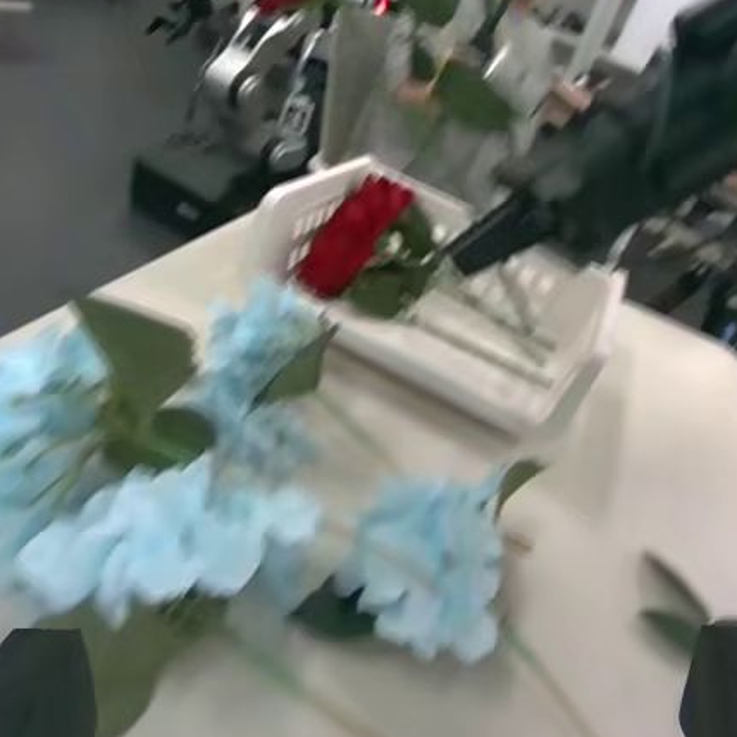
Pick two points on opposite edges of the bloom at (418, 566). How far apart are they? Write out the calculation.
True size ≈ 10.7 cm
Edges: (414, 652), (423, 480)
Apparent size = √((423 - 414)² + (652 - 480)²) = 172 px
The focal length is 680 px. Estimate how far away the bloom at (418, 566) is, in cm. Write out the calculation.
Distance = focal length · true size / apparent size = 680 · 10.7 / 172 = 42.3 cm
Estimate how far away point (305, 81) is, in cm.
217.3
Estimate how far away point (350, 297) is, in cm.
74.7
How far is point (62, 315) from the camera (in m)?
0.60
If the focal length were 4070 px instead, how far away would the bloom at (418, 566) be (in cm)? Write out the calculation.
Distance = focal length · true size / apparent size = 4070 · 10.7 / 172 = 253.2 cm
